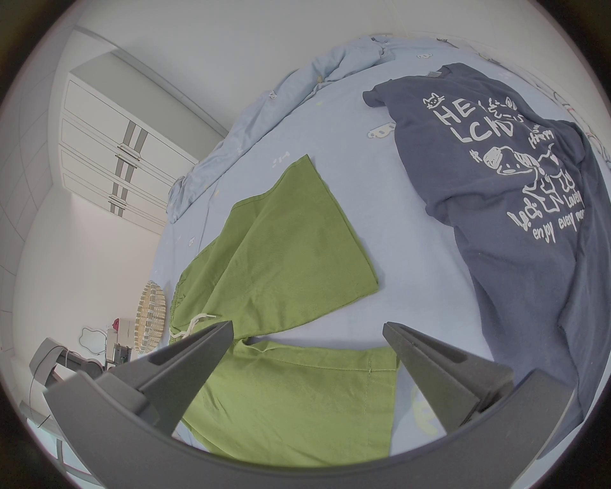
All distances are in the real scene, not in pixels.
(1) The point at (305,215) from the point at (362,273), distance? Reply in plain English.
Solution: The point at (362,273) lies at a distance from the point at (305,215) of about 115 millimetres.
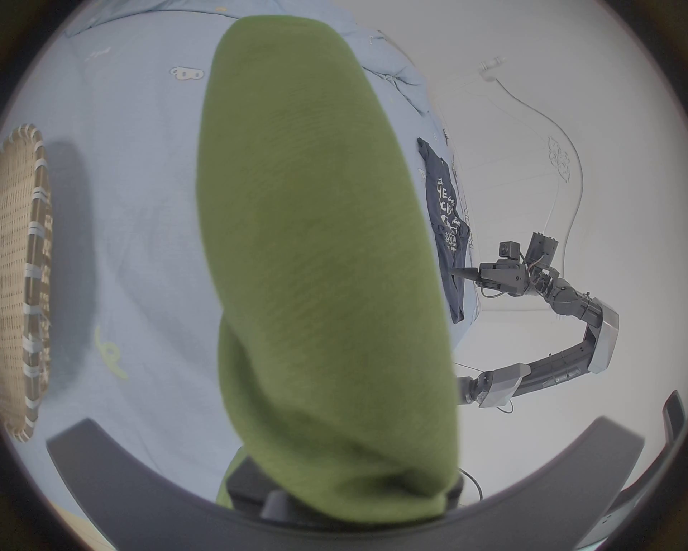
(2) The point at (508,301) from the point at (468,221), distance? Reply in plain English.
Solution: The point at (468,221) lies at a distance from the point at (508,301) of about 445 millimetres.
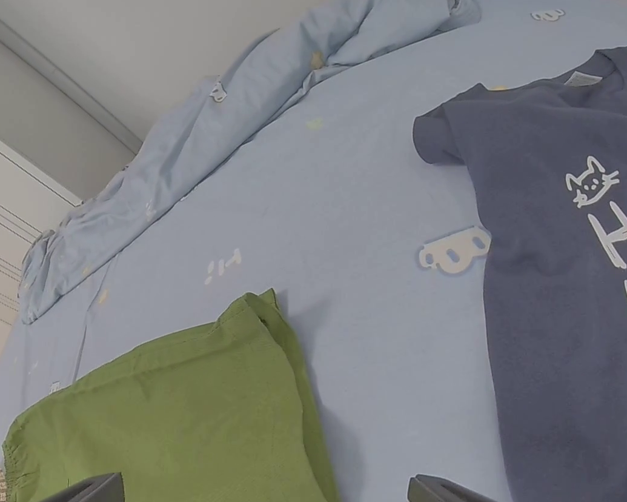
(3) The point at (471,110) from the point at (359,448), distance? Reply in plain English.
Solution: The point at (359,448) lies at a distance from the point at (471,110) of about 253 millimetres.
